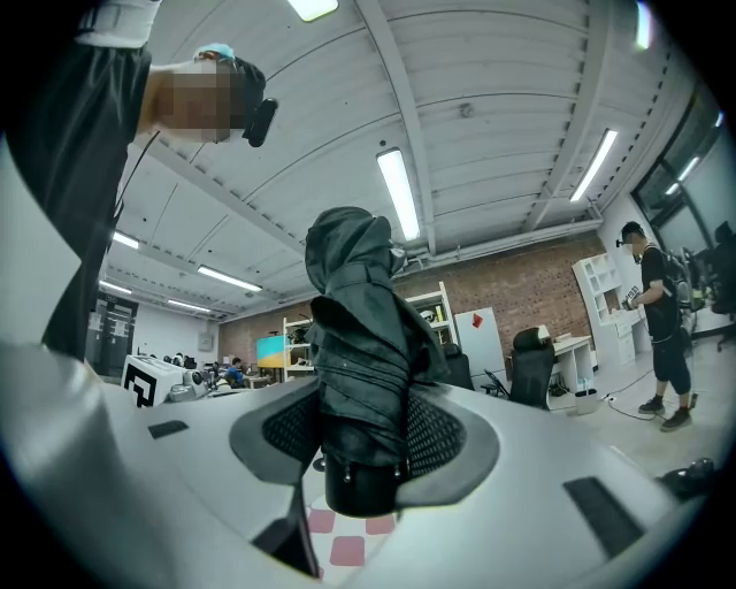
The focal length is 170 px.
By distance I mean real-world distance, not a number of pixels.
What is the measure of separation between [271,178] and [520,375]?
3084mm

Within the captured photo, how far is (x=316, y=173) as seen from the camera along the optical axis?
5.179ft

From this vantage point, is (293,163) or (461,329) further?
(461,329)

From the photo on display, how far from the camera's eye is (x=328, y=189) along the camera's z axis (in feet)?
5.88

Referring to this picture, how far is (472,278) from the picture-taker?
112.64 inches

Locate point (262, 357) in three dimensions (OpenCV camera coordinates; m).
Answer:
(-2.493, 1.552, 3.743)

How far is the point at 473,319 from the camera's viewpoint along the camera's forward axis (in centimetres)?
215.5

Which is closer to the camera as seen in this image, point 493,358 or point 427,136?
point 427,136

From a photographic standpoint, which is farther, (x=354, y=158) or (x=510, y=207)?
(x=510, y=207)

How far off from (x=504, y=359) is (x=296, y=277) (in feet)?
14.13

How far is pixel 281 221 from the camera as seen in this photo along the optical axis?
215.2 cm

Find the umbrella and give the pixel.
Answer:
[362,357]

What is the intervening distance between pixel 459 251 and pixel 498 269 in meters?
0.89

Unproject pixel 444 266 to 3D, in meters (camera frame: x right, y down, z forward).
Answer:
(1.487, -0.509, 3.109)

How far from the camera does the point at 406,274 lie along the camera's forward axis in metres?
3.29

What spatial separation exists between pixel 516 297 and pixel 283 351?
4.71 m

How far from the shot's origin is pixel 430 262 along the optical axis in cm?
297.4

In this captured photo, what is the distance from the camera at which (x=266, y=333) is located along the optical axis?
446.9cm
